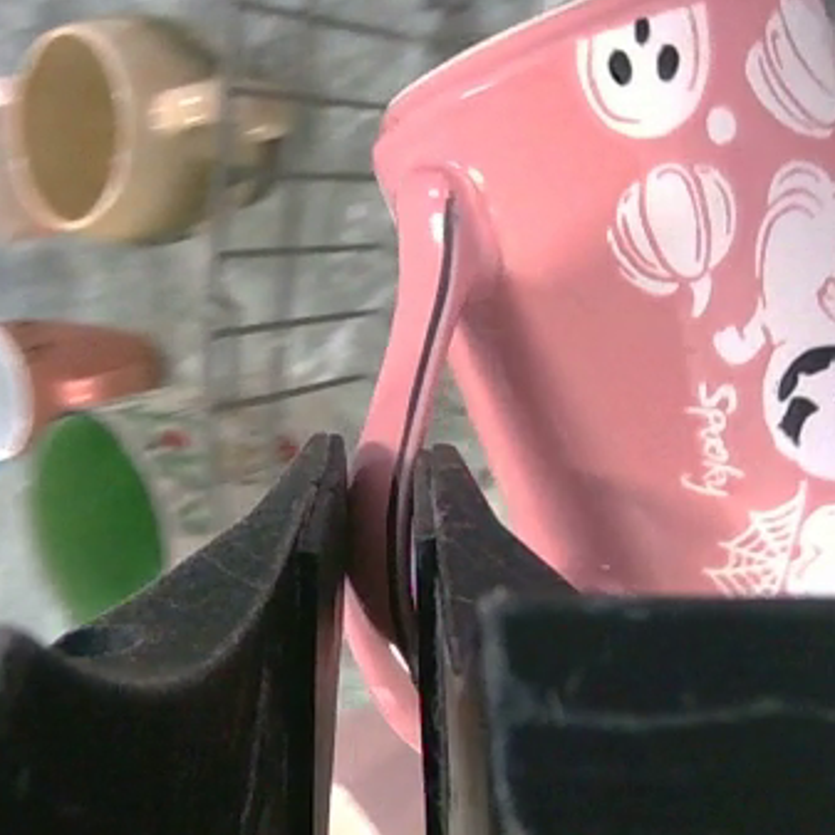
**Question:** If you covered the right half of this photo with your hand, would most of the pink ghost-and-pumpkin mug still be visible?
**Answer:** no

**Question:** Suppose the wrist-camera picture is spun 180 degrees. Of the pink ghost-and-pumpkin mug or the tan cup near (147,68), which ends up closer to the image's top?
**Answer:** the pink ghost-and-pumpkin mug

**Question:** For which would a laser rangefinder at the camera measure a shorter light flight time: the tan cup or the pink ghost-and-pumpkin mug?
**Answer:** the pink ghost-and-pumpkin mug

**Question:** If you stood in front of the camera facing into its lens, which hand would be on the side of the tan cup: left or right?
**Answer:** right

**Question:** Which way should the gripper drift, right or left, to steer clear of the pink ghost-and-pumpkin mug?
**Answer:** left

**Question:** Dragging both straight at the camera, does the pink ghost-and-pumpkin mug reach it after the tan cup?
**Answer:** no

